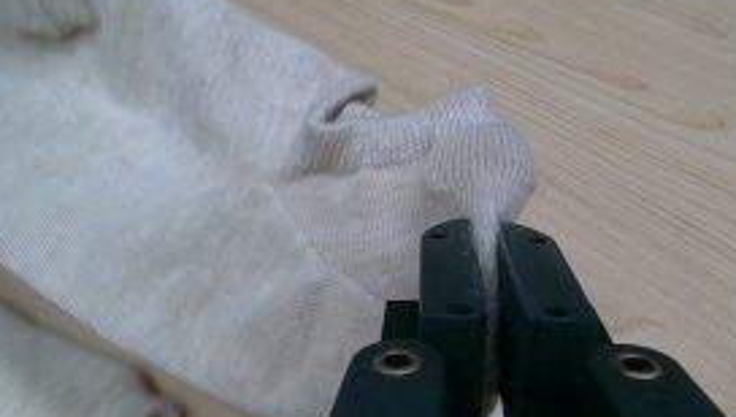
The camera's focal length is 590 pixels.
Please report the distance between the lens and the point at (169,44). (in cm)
13.1
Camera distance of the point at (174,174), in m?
0.115
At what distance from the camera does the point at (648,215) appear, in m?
0.178
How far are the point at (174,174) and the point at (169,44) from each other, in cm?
3.3
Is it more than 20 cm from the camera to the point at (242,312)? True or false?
false
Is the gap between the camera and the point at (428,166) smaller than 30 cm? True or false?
true
